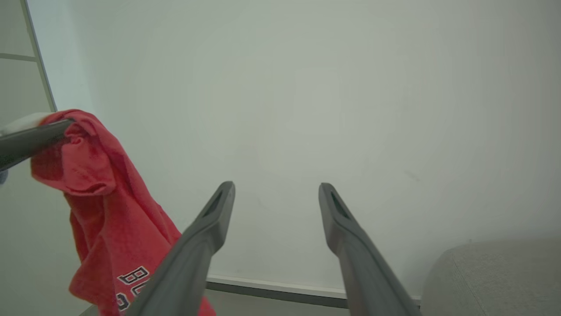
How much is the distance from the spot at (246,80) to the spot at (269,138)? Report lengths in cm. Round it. My estimate is 17cm.
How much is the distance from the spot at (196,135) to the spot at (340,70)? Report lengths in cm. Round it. My estimate is 46cm.
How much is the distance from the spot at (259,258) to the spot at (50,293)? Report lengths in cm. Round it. My estimate is 65cm.
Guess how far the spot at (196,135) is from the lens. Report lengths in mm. Roughly 672mm.
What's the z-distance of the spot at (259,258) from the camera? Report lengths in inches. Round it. Depth: 29in.
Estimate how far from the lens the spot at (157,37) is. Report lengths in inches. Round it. 24in from the camera.
